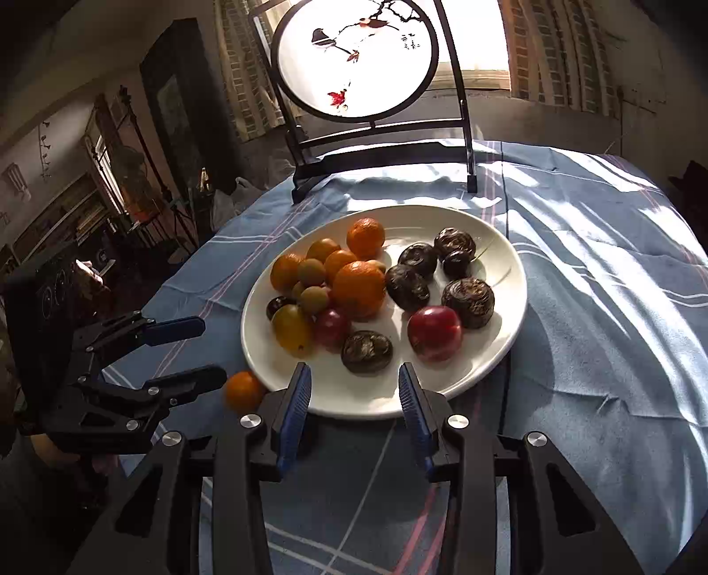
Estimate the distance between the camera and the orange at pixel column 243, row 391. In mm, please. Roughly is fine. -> 184 mm.
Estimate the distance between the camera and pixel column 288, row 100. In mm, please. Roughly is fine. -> 449 mm.
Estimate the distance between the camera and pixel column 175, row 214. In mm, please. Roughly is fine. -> 1804 mm.
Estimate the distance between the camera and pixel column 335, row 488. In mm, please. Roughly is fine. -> 146 mm.
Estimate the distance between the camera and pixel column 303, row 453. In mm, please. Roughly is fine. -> 169 mm.
